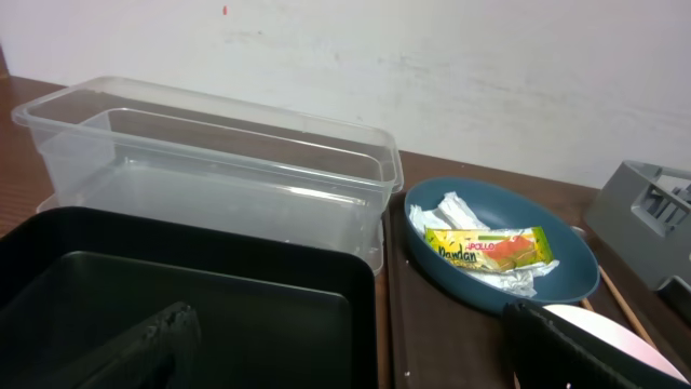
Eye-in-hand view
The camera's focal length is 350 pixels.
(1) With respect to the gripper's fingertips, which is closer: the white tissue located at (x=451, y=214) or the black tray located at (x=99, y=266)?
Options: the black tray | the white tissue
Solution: the black tray
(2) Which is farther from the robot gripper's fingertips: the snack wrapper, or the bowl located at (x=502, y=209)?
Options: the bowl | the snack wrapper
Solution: the bowl
